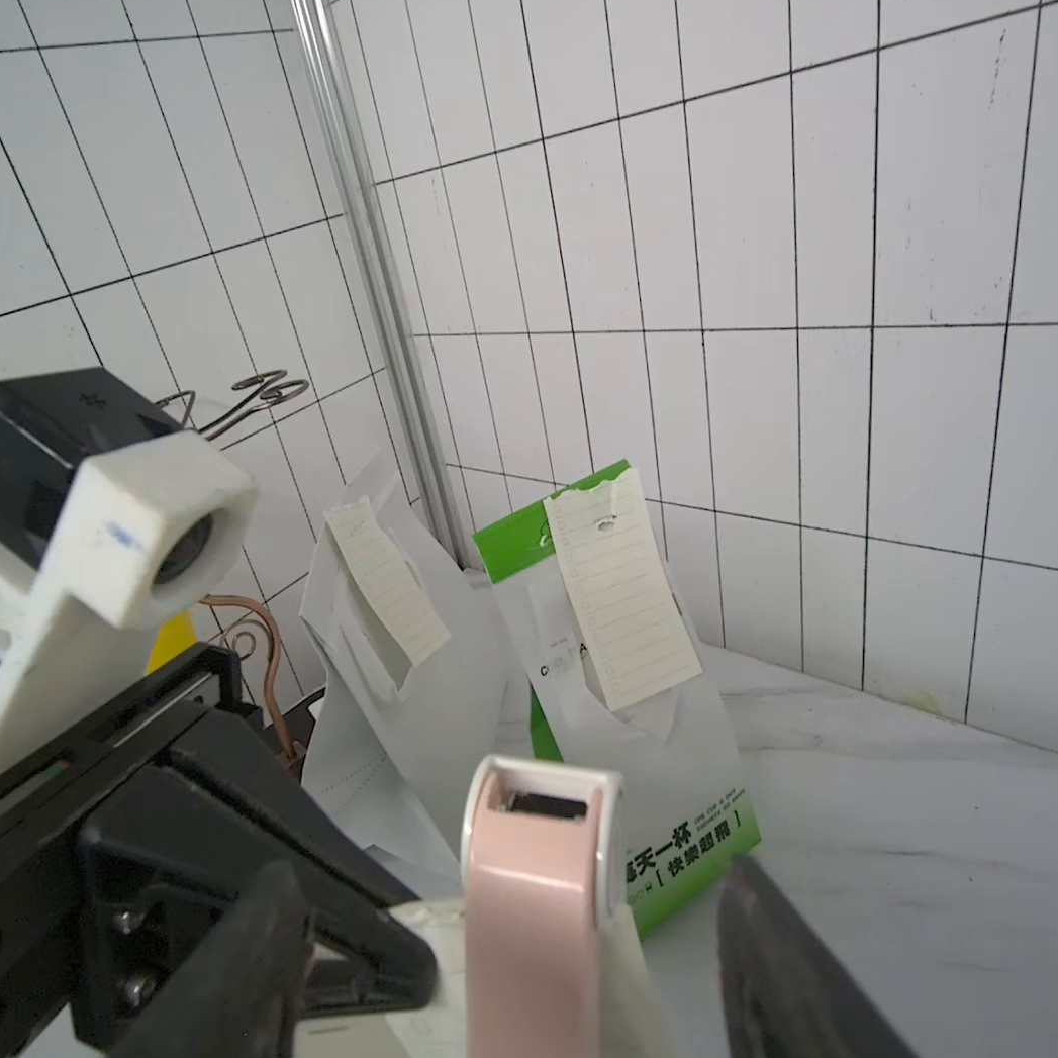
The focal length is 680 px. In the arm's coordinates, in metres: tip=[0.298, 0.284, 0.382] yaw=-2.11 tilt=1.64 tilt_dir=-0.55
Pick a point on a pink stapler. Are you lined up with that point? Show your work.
Pink stapler: at (534, 933)
Spot straight below the gripper: below the picture
Gap right in the picture ≈ -0.001 m
Gap up in the picture ≈ 0.015 m
Picture right, in the arm's axes = (cos(yaw), sin(yaw)) = (cos(-2.11), sin(-2.11)) = (-0.513, -0.858)
Picture up, in the arm's axes = (-sin(yaw), cos(yaw)) = (0.858, -0.513)
Move = gap right * picture right + gap up * picture up = -0.001 * (-0.513, -0.858) + 0.015 * (0.858, -0.513) = (0.013, -0.007) m
Target = tip + move = (0.298, 0.284) + (0.013, -0.007) = (0.311, 0.277) m
Distance to move = sqrt(0.013^2 + (-0.007)^2) = 0.015 m
Lined up (within 0.02 m)? 0.015 < 0.02, so yes
